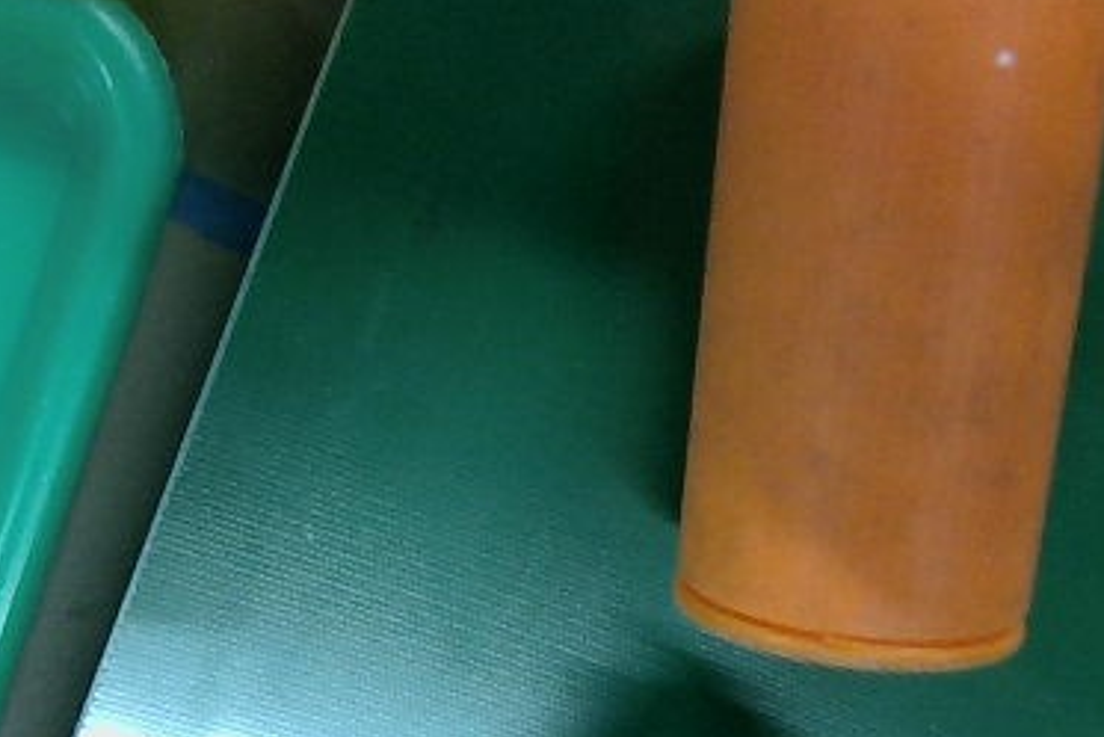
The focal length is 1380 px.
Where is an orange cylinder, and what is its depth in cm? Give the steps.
Location: (916, 99)
Edges: (707, 281), (1074, 327)
Apparent span = sqrt((1074 - 707)^2 + (327 - 281)^2) = 370 px
Physical span ≈ 4.3 cm
Distance from the camera = focal length * physical span / apparent span = 1380 * 4.3 / 370 = 16.0 cm
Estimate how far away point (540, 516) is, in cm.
19.7
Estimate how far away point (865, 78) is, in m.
0.149
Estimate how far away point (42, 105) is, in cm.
23.4
